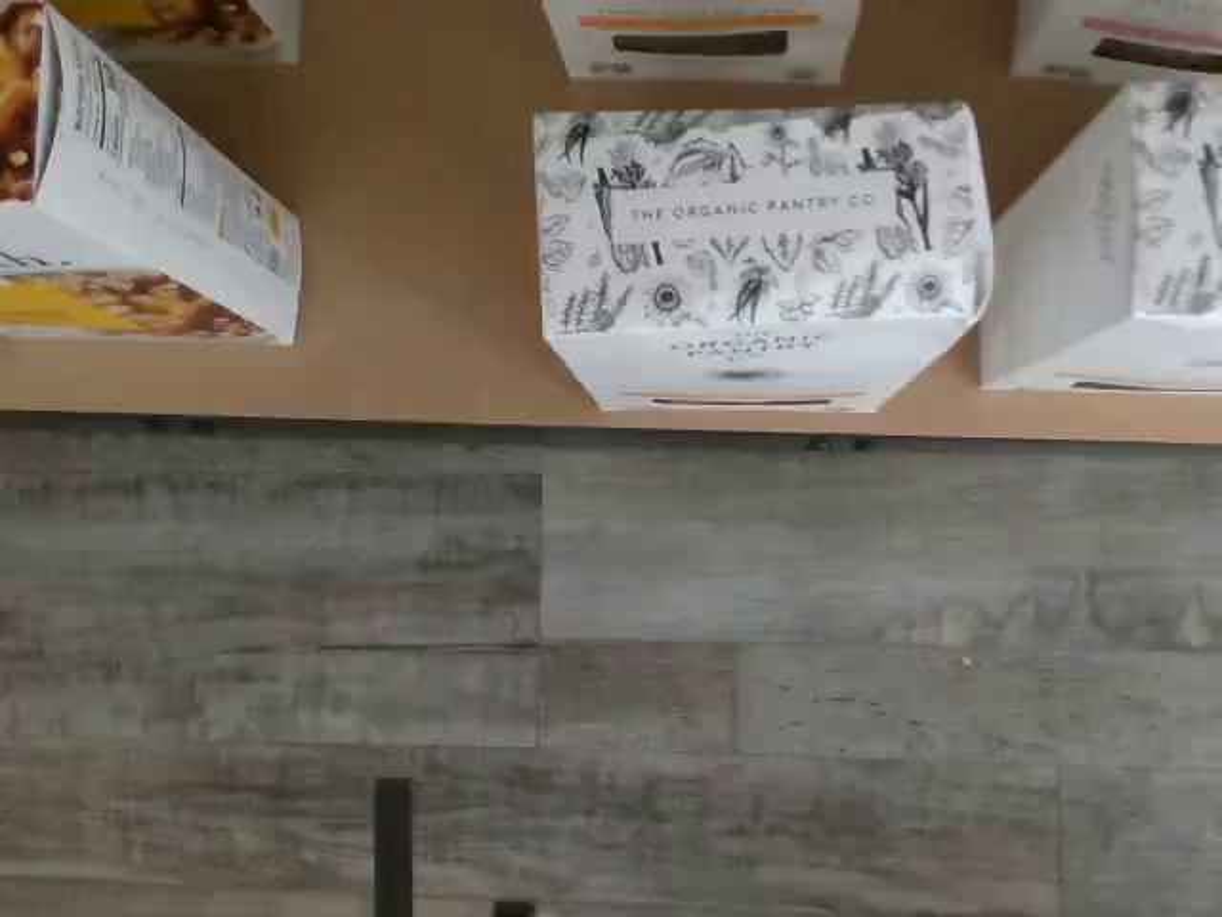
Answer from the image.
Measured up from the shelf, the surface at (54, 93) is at 0.190 meters.
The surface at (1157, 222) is 0.182 meters above the shelf.
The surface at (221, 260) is 0.085 meters above the shelf.
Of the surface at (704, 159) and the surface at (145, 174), the surface at (145, 174) is lower.
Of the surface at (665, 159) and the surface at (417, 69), the surface at (665, 159) is higher.
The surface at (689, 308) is 0.183 meters above the shelf.
